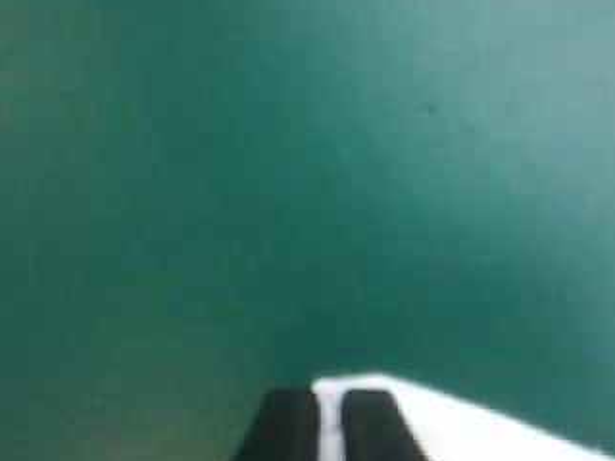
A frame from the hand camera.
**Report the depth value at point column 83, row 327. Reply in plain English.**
Around 168 millimeters.

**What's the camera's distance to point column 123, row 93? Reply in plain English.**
I'd estimate 168 millimeters.

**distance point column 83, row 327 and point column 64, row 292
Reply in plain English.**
Best guess: 7 millimeters.

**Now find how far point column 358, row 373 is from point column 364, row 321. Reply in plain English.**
I'd say 9 millimeters.

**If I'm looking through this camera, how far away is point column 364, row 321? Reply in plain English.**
156 millimeters or so.

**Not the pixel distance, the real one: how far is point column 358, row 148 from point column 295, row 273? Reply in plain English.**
Roughly 23 millimeters in a straight line.

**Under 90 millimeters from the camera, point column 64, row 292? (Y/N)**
N.

